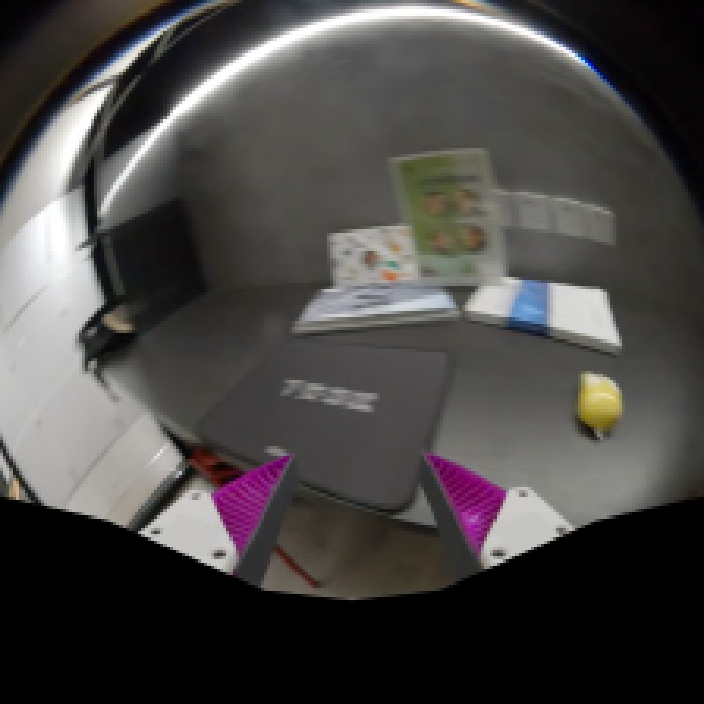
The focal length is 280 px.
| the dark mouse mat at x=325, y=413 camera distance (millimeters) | 317 |
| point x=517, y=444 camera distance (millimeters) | 227 |
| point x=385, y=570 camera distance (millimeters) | 889 |
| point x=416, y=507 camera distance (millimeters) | 200 |
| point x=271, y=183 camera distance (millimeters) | 706 |
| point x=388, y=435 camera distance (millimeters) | 273 |
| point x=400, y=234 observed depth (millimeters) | 637 |
